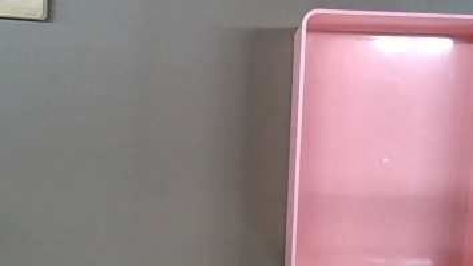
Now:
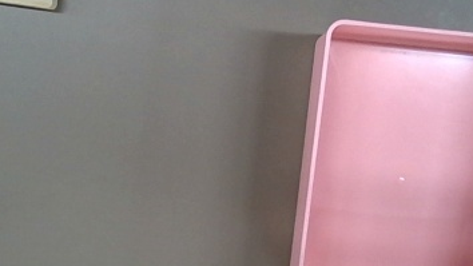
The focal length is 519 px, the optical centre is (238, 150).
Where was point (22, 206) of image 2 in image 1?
[24, 210]
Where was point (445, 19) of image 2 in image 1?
[415, 5]
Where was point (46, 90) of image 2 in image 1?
[41, 96]
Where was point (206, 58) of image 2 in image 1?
[191, 56]
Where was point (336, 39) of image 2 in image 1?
[312, 29]
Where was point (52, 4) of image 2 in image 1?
[42, 15]
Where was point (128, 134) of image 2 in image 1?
[122, 134]
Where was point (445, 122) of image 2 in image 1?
[423, 103]
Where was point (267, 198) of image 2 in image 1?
[259, 187]
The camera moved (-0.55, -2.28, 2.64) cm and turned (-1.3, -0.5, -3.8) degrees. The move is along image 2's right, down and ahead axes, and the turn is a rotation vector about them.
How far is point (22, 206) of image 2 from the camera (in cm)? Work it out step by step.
Match in image 1: (24, 210)
Lens distortion: small
Corrected for the turn = (24, 210) rotated by (1.3, 0.5, 3.8) degrees = (27, 184)
Disparity in y = 184 - 206 = -22 px
Pixels from centre = 184 - 150 = 34 px
Depth = (focal length * move down - pixels from centre * move ahead) / disparity = (519 * (-2.28) - 34 * 2.64) / (-22) = (-1183.32 - 89.76) / (-22) = -1273.08 / (-22) = 57.9 cm
